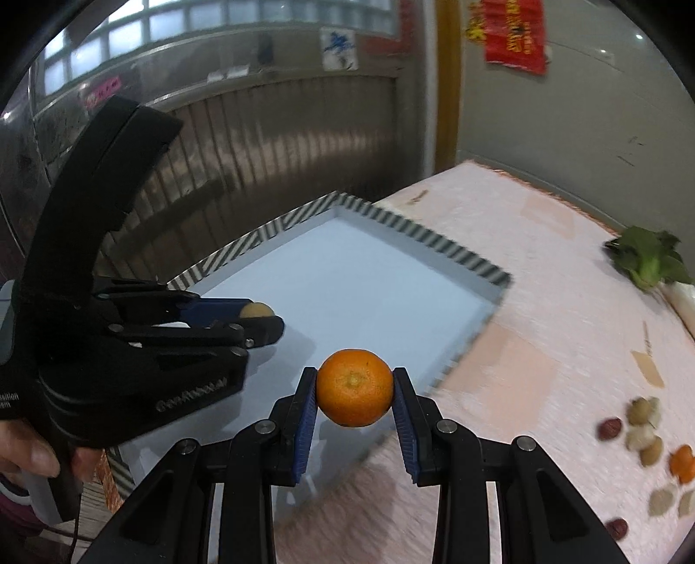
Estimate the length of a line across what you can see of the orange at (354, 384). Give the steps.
True size ≈ 3.3 cm
Opposite edges: (354, 349), (354, 427)
Apparent size = 427 - 349 = 78 px
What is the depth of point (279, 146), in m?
0.349
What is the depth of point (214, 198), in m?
0.323
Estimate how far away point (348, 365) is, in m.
0.107
